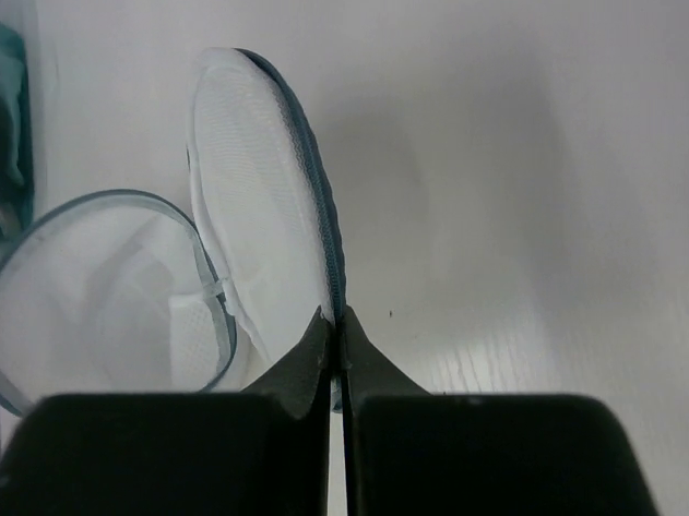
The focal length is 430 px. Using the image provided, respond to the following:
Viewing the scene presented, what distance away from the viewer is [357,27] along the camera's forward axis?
10.64 inches

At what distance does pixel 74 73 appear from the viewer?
489mm

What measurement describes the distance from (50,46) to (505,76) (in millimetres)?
571

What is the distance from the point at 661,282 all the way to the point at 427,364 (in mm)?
118

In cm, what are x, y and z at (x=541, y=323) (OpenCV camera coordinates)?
(9.7, 3.2, 21.0)

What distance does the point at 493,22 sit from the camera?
223 mm

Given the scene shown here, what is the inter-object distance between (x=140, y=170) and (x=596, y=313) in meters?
0.393

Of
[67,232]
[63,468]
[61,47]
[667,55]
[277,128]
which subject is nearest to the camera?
[63,468]

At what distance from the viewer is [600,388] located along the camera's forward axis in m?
0.196

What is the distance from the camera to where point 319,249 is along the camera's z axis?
0.142 metres

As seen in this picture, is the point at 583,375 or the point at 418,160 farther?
the point at 418,160

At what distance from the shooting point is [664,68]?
18.3cm

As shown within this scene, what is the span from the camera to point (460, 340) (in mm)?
232

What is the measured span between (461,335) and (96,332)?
0.885 feet

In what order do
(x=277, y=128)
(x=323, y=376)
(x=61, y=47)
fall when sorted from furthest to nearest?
(x=61, y=47) > (x=277, y=128) > (x=323, y=376)

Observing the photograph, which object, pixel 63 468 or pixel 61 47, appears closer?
pixel 63 468

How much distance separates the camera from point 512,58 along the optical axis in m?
0.218

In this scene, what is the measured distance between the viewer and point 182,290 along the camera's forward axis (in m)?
0.302

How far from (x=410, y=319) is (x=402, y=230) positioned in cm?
5.2

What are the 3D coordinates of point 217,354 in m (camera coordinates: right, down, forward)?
(-0.087, 0.066, 0.292)

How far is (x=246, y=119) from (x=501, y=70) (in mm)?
135

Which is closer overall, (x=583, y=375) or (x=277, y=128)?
(x=277, y=128)

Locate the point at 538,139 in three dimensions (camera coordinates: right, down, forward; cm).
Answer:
(9.6, -5.9, 21.1)
